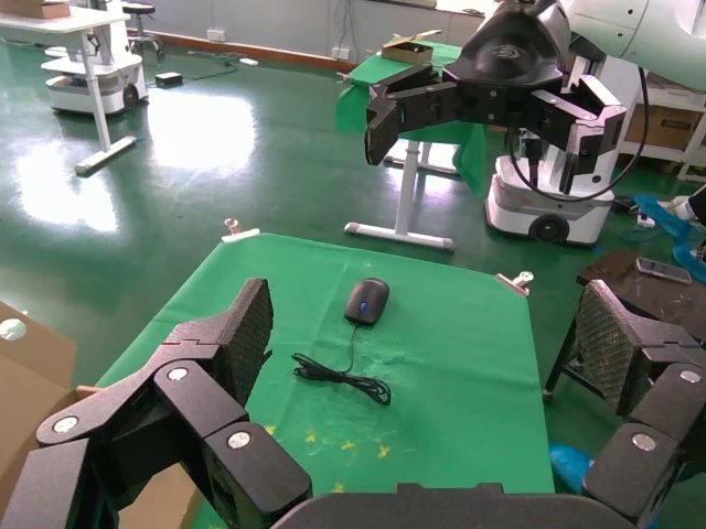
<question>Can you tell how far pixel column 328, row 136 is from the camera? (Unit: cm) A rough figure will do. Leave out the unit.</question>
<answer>330</answer>
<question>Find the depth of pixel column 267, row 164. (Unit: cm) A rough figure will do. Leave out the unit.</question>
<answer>286</answer>
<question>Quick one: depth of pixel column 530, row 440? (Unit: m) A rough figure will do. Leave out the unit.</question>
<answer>0.60</answer>
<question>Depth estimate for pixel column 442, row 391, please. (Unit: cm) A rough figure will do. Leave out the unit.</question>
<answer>67</answer>
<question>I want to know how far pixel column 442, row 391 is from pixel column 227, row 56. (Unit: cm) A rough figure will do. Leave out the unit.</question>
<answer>484</answer>
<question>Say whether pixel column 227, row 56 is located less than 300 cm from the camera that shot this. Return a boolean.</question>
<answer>false</answer>
